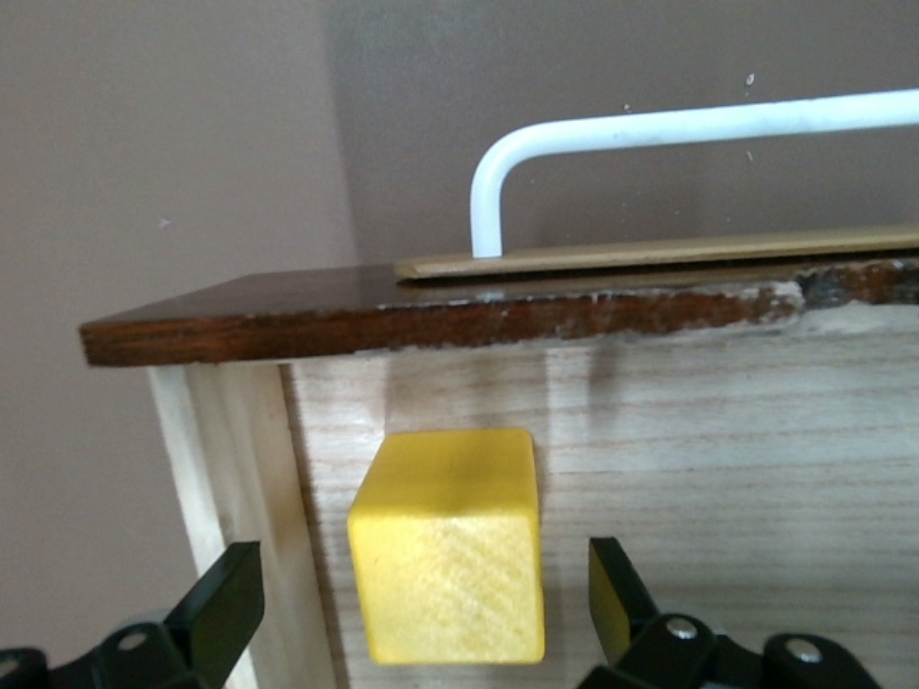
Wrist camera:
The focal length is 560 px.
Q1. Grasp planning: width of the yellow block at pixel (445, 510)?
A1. approximately 0.050m

